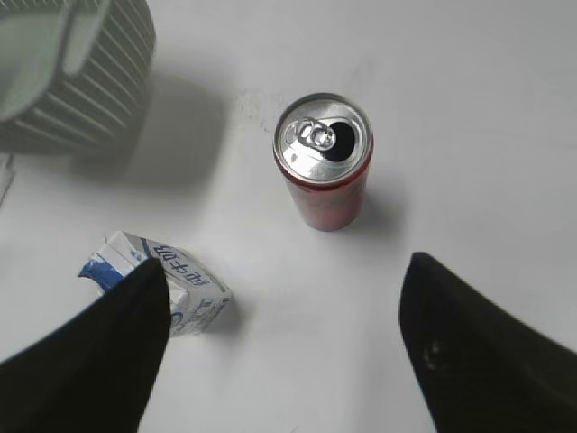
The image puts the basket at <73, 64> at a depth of 28 cm.
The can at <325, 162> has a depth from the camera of 24 cm.
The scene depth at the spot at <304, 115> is 24 cm.
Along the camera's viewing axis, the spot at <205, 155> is 40 cm out.
